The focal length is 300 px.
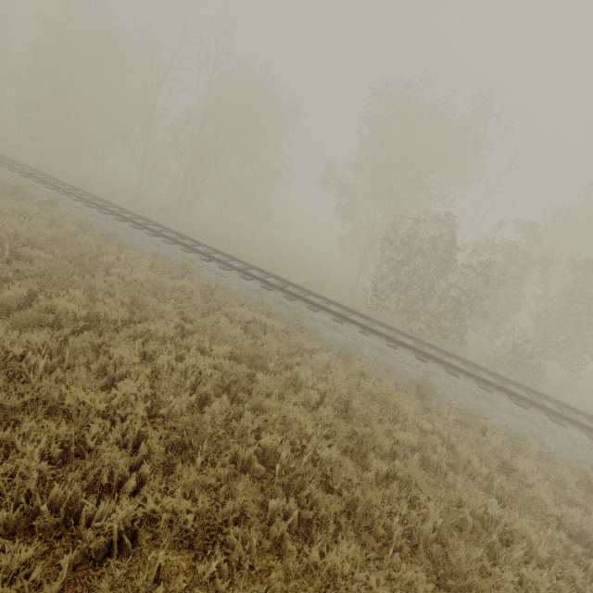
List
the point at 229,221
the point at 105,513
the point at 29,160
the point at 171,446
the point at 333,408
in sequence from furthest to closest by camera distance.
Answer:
the point at 229,221 > the point at 29,160 > the point at 333,408 > the point at 171,446 > the point at 105,513

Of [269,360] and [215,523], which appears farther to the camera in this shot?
[269,360]

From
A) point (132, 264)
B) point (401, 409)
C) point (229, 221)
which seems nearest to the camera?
point (401, 409)

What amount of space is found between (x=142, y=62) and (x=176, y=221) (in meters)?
28.1

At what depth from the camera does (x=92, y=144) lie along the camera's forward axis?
31094 millimetres

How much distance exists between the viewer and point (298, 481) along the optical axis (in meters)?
3.71

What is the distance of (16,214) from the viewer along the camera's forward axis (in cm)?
1013

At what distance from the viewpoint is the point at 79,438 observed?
3.52 meters

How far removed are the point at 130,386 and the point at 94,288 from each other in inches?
174

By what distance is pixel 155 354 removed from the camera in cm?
577

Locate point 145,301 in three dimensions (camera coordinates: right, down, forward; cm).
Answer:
(-337, 11, 664)

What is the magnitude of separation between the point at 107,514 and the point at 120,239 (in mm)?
10875

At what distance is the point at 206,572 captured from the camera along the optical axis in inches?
109

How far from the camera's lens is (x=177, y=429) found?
155 inches

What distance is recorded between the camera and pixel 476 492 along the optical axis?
200 inches

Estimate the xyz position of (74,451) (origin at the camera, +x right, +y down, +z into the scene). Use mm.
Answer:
(-2674, 1870, 3572)

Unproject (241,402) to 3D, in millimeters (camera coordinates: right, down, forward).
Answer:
(-1017, 1957, 5469)

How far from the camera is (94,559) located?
2738 mm

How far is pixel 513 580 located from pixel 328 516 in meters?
2.71

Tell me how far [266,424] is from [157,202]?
93.7 ft

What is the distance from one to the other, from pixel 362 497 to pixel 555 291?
84.0ft

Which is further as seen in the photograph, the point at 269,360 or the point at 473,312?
the point at 473,312

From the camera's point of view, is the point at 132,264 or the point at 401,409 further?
the point at 132,264
